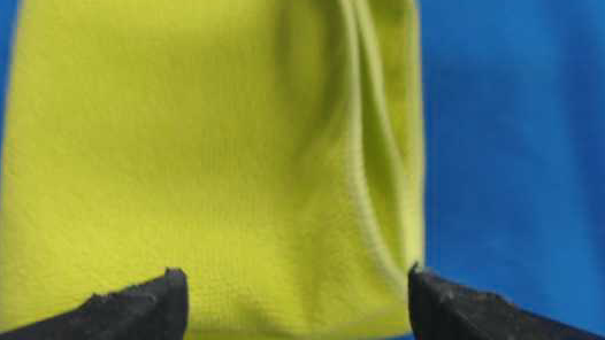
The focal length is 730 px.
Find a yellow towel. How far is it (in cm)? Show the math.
Pixel: (228, 137)
Endpoints: (1, 169), (422, 169)
Apparent size = 422 - 1 = 421 px
Real size ≈ 14.3 cm
Depth = focal length · real size / apparent size = 730 · 14.3 / 421 = 24.8 cm
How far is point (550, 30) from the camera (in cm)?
27.1
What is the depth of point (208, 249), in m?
0.237
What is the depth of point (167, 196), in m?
0.245
